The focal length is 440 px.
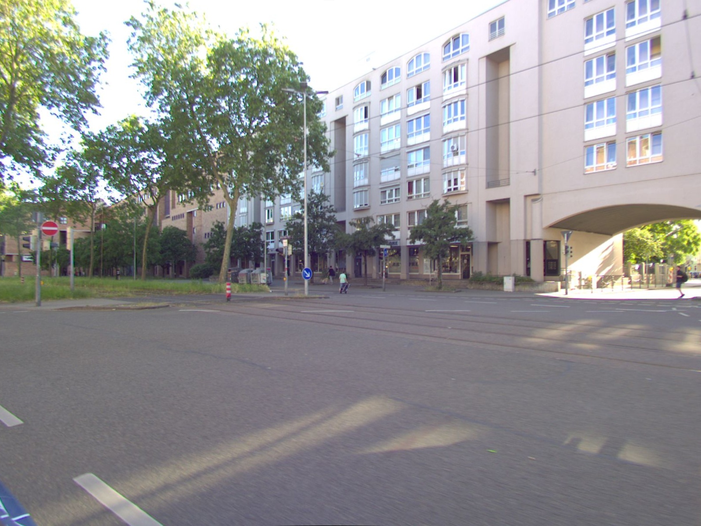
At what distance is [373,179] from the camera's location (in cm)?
4248

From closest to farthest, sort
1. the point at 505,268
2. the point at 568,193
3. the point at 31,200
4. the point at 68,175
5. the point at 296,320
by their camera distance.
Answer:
the point at 296,320 < the point at 568,193 < the point at 505,268 < the point at 68,175 < the point at 31,200

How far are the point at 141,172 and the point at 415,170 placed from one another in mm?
22935

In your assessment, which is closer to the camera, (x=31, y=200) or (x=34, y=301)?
(x=34, y=301)

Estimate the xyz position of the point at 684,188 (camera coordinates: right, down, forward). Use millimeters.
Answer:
(18257, -3963, 24772)

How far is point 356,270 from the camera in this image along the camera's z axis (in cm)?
4819

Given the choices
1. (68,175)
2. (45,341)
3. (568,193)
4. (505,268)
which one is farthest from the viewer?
(68,175)

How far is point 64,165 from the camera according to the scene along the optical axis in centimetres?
4288

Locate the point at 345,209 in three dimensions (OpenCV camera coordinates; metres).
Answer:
(-0.50, -5.47, 45.75)

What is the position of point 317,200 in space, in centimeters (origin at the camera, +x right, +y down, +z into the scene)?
(-310, -571, 4134)

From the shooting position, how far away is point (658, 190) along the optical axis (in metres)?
25.7

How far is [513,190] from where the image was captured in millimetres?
31853

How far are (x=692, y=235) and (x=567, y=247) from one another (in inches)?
1431

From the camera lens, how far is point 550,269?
32321mm

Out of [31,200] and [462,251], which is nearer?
[462,251]

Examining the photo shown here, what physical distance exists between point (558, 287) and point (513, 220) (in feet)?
17.9

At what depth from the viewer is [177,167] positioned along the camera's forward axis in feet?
93.9

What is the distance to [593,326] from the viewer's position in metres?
11.0

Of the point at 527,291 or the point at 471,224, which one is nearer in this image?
the point at 527,291

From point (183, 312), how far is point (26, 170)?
66.6ft

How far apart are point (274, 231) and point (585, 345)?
50.8m

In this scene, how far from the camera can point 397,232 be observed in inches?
1588

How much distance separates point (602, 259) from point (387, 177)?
19.4m
